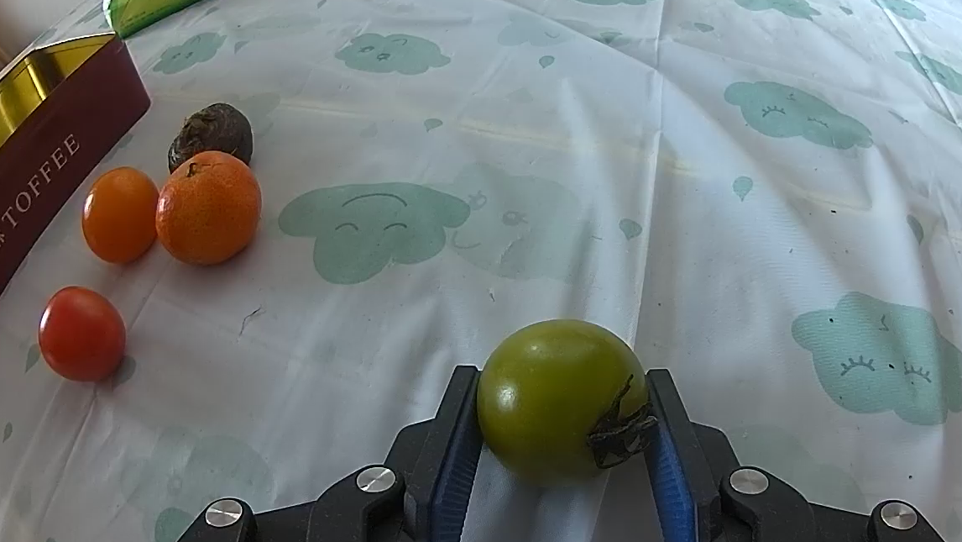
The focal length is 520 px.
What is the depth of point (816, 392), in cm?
12.7
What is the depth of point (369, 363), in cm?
13.4
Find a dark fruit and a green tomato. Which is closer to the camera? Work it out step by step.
Dark fruit: at (222, 128), depth: about 17.1 cm
Green tomato: at (563, 401), depth: about 9.8 cm
Compare the depths: 9.8 < 17.1
Closer: green tomato
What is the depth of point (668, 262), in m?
0.157
